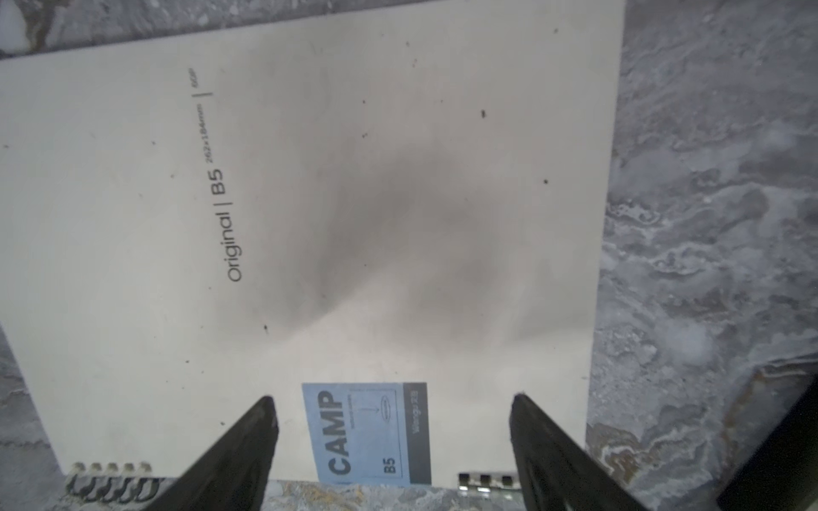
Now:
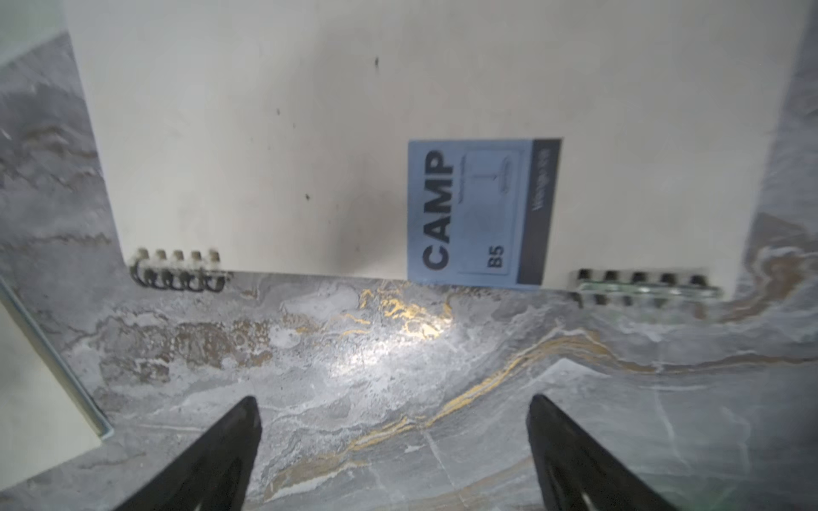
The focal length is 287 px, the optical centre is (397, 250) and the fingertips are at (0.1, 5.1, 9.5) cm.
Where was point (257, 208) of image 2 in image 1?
[178, 430]
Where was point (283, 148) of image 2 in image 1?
[194, 386]
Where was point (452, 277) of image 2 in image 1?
[356, 480]
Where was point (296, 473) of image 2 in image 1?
out of view
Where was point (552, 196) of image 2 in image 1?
[427, 423]
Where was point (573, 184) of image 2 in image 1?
[442, 413]
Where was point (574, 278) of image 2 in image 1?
[456, 479]
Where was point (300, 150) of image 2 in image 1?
[209, 389]
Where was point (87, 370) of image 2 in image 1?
out of view
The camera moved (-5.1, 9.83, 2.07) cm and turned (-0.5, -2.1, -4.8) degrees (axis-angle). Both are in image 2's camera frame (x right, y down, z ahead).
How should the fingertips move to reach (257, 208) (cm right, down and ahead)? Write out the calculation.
In image 1: (178, 430)
Lens distortion: small, but non-square pixels can throw off triangulation
Depth by eye: about 13.7 cm
Right of the camera = (x - centre x) * depth / focal length = (257 - 397) * 13.7 / 287 = -6.7 cm
Down from the camera = (y - centre y) * depth / focal length = (208 - 250) * 13.7 / 287 = -2.0 cm
From the fingertips = (right, down, depth) - fingertips = (-6.7, -2.0, 13.7) - (0.1, 5.1, 9.5) = (-6.8, -7.1, 4.2) cm
Between the fingers? no
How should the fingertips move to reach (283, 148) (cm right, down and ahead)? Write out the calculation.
In image 1: (194, 386)
Lens distortion: small
Without the rotation = (194, 386) rotated by (0.5, 2.1, 4.8) degrees = (200, 363)
Shift in y = 363 - 148 = 215 px
Pixels from centre = 363 - 250 = 113 px
Depth = (focal length * move down - pixels from centre * move ahead) / shift = (287 * 9.83 - 113 * 2.07) / 215 = (2821.21 - 233.91) / 215 = 2587.3 / 215 = 12.0 cm
Right of the camera: about -4.7 cm
Down from the camera: about -4.0 cm
From the fingertips = (right, down, depth) - fingertips = (-4.7, -4.0, 12.0) - (0.1, 5.1, 9.5) = (-4.8, -9.1, 2.5) cm
Between the fingers? no
